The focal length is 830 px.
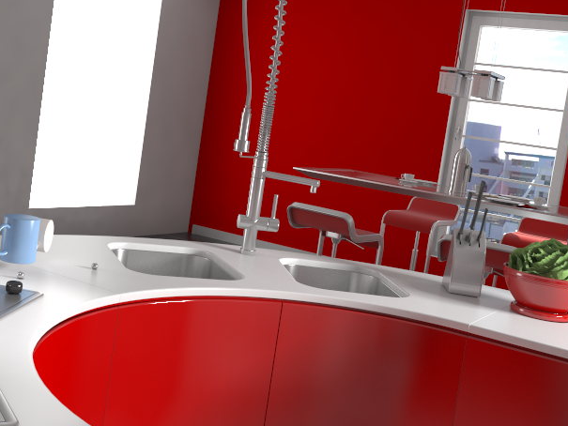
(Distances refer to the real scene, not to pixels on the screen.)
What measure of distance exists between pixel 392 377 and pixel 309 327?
24cm

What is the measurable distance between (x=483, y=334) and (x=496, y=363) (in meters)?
0.07

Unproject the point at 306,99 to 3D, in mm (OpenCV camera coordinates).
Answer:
(209, -1054, 7731)

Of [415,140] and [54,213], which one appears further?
[415,140]

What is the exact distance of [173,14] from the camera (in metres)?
7.58

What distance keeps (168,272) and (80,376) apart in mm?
781

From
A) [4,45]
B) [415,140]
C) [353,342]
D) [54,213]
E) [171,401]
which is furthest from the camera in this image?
[415,140]

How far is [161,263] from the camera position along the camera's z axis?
246 cm

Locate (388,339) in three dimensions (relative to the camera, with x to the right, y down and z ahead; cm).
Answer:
(26, 31, 210)

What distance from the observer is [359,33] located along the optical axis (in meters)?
7.45

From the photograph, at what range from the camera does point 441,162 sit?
23.4 feet

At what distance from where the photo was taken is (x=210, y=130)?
827 centimetres

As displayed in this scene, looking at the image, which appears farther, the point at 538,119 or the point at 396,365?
the point at 538,119

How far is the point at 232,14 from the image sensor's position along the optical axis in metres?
8.10

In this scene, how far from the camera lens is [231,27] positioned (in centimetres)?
811

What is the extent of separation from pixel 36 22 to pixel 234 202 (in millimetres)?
2761

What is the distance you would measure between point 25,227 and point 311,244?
5.99 m

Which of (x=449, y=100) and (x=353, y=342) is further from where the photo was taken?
(x=449, y=100)

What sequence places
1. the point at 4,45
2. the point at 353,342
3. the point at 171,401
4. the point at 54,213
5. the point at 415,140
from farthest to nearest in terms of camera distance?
the point at 415,140 → the point at 54,213 → the point at 4,45 → the point at 353,342 → the point at 171,401

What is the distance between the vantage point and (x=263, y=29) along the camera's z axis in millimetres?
7937

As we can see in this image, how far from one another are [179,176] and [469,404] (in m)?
6.34

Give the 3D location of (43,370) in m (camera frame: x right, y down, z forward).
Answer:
(-0.44, 0.29, 1.53)

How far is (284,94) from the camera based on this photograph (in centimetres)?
784
